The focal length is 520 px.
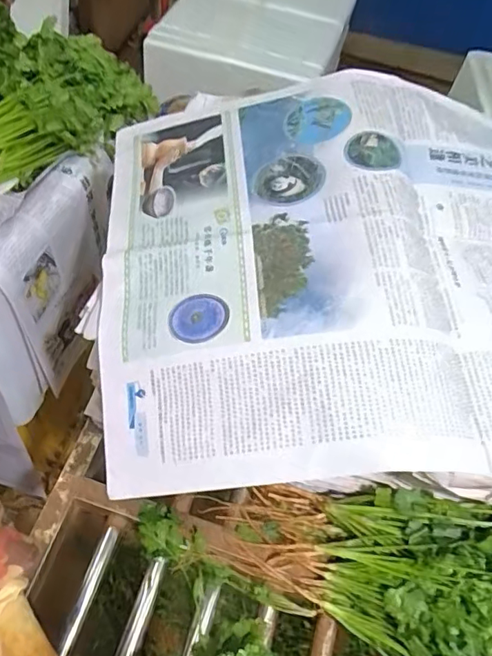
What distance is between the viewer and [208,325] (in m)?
0.385

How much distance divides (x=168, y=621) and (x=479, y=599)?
2.844 ft

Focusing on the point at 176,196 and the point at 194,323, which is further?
the point at 176,196

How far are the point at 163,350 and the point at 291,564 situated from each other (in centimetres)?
27.5

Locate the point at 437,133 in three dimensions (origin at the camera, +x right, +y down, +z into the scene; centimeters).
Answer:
(16.6, -16.7, 52.4)

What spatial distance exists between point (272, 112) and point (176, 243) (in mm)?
177

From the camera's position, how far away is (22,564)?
34.4 centimetres

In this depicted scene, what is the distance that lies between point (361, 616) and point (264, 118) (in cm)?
47.6

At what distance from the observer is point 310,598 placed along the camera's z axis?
48.5 centimetres

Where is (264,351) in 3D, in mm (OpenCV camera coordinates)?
(9, 21, 367)

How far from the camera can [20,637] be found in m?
0.331

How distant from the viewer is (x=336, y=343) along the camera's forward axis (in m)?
0.365

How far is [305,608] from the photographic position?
0.494m

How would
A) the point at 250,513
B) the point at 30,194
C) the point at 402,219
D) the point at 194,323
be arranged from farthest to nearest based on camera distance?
the point at 30,194 → the point at 250,513 → the point at 402,219 → the point at 194,323

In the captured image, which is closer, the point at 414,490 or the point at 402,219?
the point at 402,219

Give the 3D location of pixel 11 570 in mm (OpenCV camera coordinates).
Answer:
(-171, 177, 339)

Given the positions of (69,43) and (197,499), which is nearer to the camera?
(197,499)

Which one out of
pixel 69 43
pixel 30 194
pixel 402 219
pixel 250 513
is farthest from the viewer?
pixel 69 43

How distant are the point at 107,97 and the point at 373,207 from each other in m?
0.431

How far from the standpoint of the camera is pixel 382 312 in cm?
38.0

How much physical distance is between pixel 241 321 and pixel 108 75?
1.725ft

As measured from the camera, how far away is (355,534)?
1.679 ft

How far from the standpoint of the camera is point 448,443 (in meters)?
0.331
